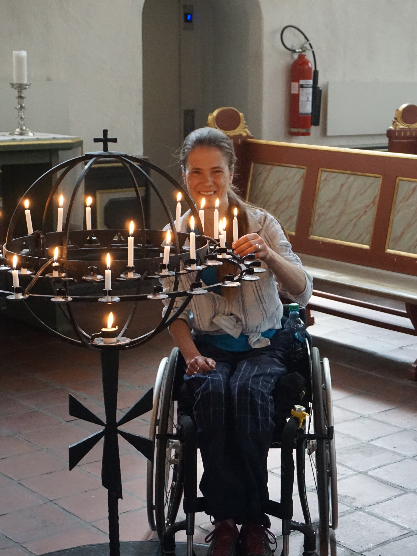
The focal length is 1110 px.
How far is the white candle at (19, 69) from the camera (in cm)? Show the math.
Edge pixels: (18, 50), (20, 83)
Physical size ≈ 18.6 cm
Size in the image = √((20 - 18)² + (83 - 50)²) = 33 px
Depth = focal length × physical size / size in the image = 1110 × 18.6 / 33 = 625.6 cm
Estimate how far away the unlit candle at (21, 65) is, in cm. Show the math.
Edge pixels: (18, 50), (20, 83)
Physical size ≈ 18.5 cm
Size in the image = √((20 - 18)² + (83 - 50)²) = 33 px
Depth = focal length × physical size / size in the image = 1110 × 18.5 / 33 = 622.3 cm
